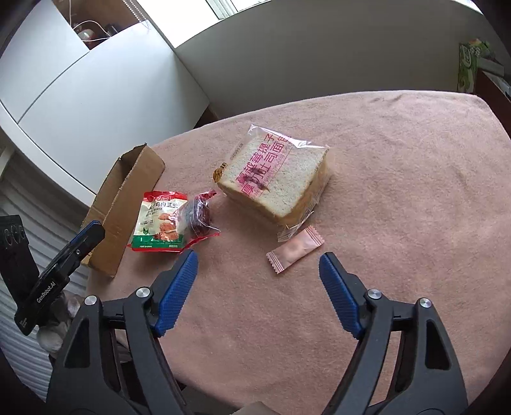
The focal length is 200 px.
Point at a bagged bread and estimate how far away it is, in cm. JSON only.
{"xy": [274, 173], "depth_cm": 18.2}
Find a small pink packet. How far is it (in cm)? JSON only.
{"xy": [304, 242], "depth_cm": 16.6}
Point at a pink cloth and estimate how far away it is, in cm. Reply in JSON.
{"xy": [412, 212], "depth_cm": 13.4}
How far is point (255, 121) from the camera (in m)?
0.306
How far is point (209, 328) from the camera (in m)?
0.160
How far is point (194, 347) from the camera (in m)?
0.152
